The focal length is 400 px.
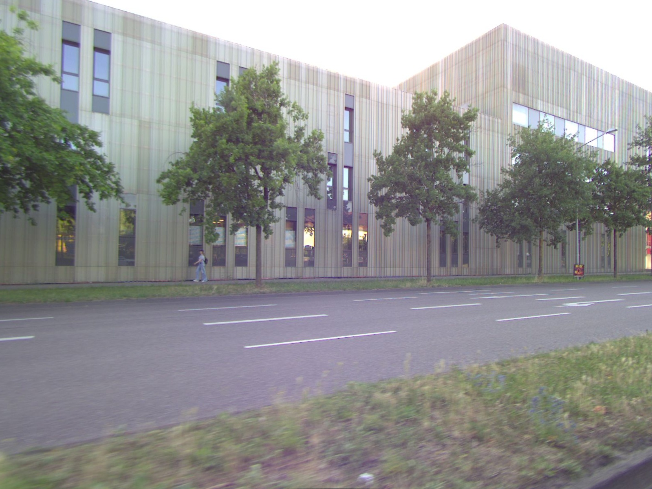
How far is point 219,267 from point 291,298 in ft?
35.6

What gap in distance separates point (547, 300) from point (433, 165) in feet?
31.7

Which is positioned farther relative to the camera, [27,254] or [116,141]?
[116,141]

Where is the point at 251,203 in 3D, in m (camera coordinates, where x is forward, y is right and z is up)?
(16.54, -3.04, 1.59)

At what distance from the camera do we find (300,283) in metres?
17.7

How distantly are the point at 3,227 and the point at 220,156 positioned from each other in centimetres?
1113

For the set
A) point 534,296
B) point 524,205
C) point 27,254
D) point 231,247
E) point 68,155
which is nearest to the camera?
point 68,155

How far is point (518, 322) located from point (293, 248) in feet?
60.1

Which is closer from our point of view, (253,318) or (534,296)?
(253,318)

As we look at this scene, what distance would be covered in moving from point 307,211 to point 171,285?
11236 mm

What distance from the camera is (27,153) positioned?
12.3m

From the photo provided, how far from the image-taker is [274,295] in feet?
50.5

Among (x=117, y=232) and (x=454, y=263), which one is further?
(x=454, y=263)

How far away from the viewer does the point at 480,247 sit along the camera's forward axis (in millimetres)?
34208

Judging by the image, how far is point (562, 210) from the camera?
1089 inches

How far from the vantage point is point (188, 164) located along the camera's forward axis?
15569 mm

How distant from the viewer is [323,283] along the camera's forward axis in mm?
18339

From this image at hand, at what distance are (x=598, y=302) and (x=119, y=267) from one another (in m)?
21.1

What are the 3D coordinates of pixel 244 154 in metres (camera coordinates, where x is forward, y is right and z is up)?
(15.94, -3.20, 3.41)

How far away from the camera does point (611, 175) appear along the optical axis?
3109 centimetres

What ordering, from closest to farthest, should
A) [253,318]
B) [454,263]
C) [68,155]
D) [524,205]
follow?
[253,318], [68,155], [524,205], [454,263]

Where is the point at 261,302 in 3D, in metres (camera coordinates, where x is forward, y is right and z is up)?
(12.52, -1.98, -1.75)

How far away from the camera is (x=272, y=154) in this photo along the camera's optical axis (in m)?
15.3
